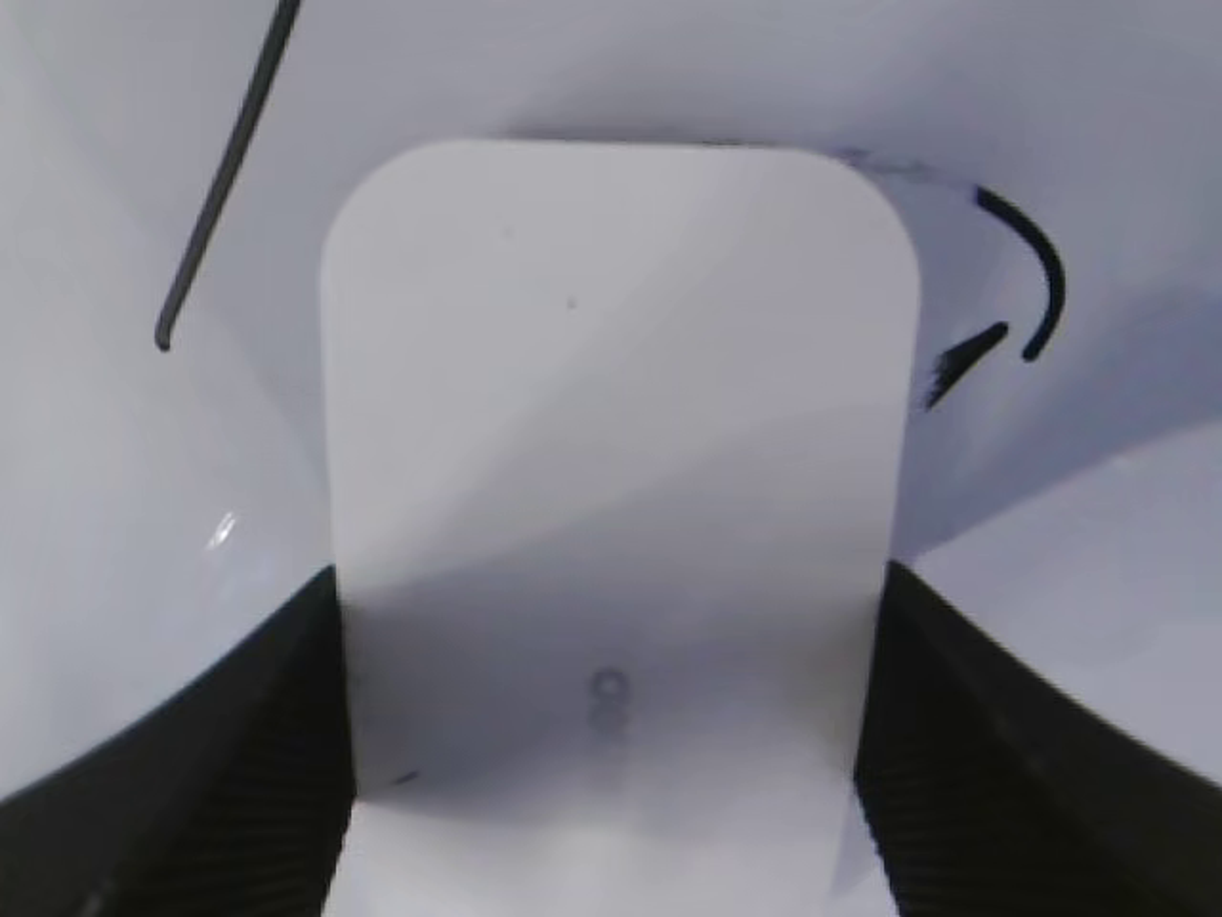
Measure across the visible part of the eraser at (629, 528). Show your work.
True size ≈ 6.2 cm
Opposite edges: (333, 528), (890, 528)
Apparent size = 890 - 333 = 557 px
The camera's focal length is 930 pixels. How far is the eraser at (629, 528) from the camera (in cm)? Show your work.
Depth = focal length * true size / apparent size = 930 * 6.2 / 557 = 10.4 cm
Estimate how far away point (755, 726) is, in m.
0.111
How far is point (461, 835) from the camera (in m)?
0.114
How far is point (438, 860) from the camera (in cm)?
11.5
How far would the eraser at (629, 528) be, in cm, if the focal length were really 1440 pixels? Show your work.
Depth = focal length * true size / apparent size = 1440 * 6.2 / 557 = 16.0 cm
